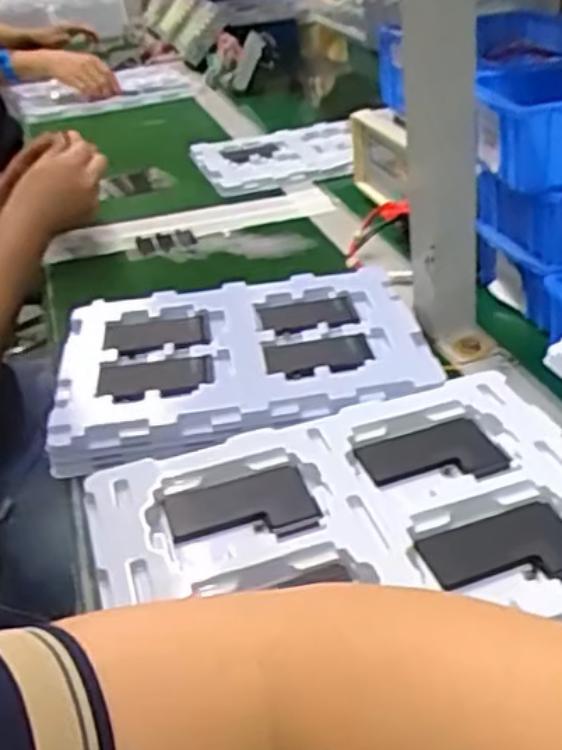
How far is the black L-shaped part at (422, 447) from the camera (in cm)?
50.4
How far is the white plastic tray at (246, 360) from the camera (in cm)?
64.3
